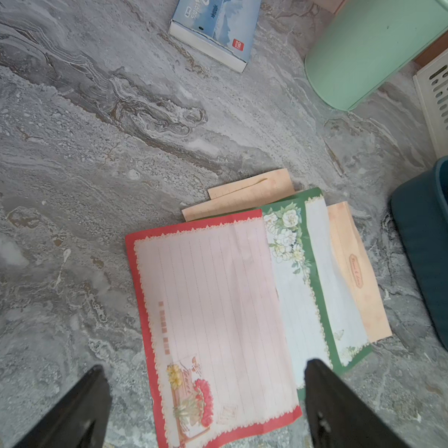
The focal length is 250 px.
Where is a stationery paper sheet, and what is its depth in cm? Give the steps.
Position in the image: (222, 381)
Endpoints: (144, 345), (281, 319)
Size in pixels = sqrt((281 - 144)**2 + (345 - 319)**2) = 139 px
Real size ~ 12.1 cm
Distance = focal length * real size / size in pixels = 250 * 12.1 / 139 = 21.8 cm
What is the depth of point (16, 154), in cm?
20.7
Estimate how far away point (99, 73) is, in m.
0.250
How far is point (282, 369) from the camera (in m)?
0.221
